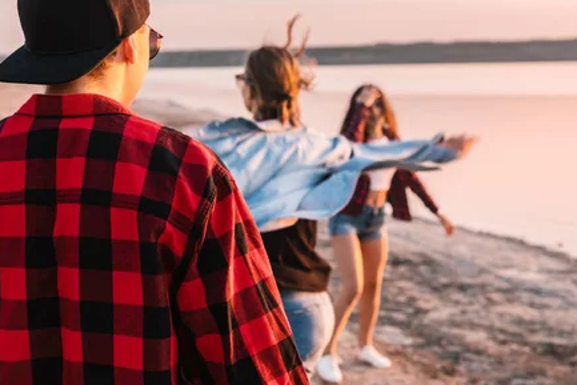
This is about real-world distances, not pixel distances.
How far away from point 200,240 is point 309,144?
1.57 metres

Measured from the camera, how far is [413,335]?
17.6 ft

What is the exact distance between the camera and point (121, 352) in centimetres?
123

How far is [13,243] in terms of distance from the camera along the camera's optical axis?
1.22 m

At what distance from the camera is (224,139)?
2.69m

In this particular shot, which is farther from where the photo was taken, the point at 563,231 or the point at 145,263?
the point at 563,231

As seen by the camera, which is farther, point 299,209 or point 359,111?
point 359,111

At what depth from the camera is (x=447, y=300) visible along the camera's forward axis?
624 cm

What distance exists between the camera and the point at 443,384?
14.7 ft

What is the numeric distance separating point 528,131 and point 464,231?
11.6 m

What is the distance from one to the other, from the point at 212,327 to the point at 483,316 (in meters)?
4.86

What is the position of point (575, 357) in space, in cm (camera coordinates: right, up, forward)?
(170, -98, 501)

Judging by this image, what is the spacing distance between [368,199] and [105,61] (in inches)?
119

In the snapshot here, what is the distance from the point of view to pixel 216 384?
1.28 m

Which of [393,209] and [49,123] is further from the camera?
[393,209]

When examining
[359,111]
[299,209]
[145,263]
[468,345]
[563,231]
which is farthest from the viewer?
[563,231]

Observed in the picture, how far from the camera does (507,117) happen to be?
935 inches

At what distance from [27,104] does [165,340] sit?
0.41m

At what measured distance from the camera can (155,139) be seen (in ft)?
3.95

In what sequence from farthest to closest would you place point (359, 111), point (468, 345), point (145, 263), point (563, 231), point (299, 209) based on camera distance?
point (563, 231), point (468, 345), point (359, 111), point (299, 209), point (145, 263)

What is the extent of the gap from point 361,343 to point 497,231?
522cm

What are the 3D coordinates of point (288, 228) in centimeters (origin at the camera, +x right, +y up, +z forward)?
(0, -12, 271)

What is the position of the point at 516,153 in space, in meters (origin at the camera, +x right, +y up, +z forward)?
(4.48, 0.76, 16.57)
